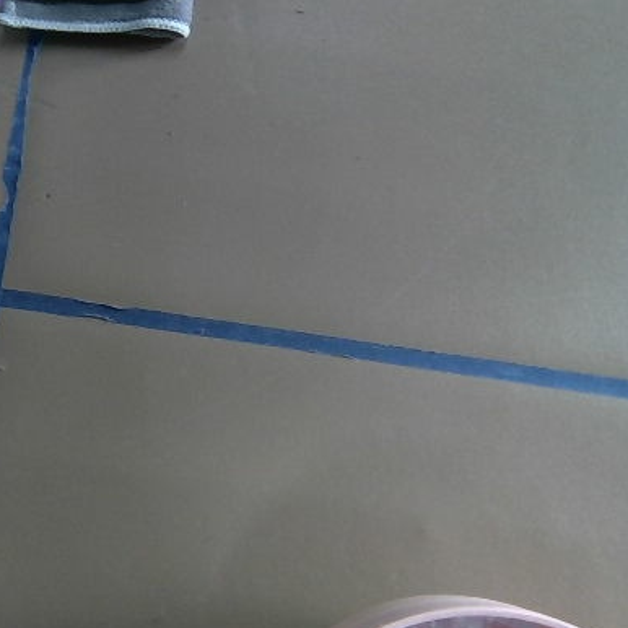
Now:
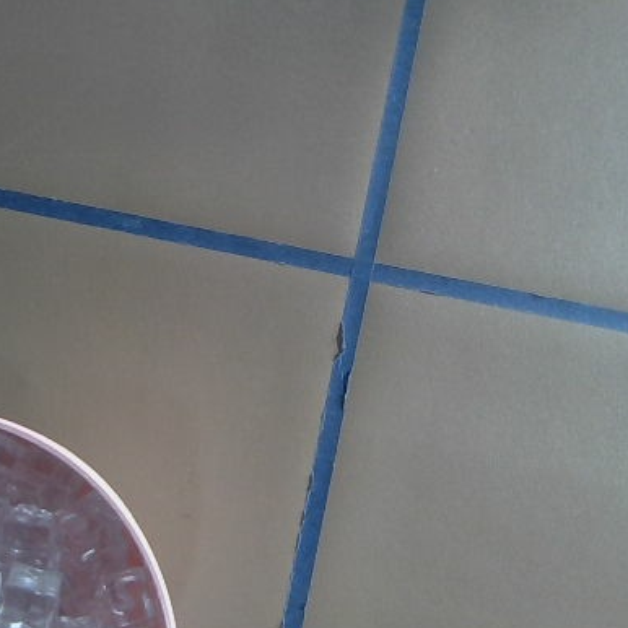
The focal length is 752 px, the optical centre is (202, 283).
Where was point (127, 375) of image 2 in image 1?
[522, 520]
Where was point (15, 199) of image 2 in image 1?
[398, 354]
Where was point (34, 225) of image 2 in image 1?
[420, 379]
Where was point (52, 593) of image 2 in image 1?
out of view
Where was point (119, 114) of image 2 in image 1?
[492, 266]
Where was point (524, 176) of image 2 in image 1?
out of view
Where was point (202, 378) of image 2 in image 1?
[593, 519]
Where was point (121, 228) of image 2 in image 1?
[503, 377]
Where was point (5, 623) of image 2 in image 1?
out of view
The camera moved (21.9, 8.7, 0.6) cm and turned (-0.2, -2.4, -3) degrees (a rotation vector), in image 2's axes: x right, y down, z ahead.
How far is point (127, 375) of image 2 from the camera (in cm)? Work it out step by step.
Match in image 1: (522, 520)
Lens distortion: small
Without the rotation = (522, 520) rotated by (0.2, 2.4, 3) degrees = (546, 539)
Shift in x = 546 − 127 = 419 px
Pixels from centre = 546 − 202 = 344 px
Depth = (focal length × move right − pixels from centre × move ahead) / shift = (752 × 21.9 − 344 × 0.6) / 419 = (16468.8 − 206.4) / 419 = 16262.4 / 419 = 38.8 cm
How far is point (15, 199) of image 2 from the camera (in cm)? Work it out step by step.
Match in image 1: (398, 354)
Lens distortion: small
Without the rotation = (398, 354) rotated by (0.2, 2.4, 3) degrees = (428, 363)
Shift in x = 428 − 15 = 413 px
Pixels from centre = 428 − 202 = 226 px
Depth = (focal length × move right − pixels from centre × move ahead) / shift = (752 × 21.9 − 226 × 0.6) / 413 = (16468.8 − 135.6) / 413 = 16333.2 / 413 = 39.5 cm
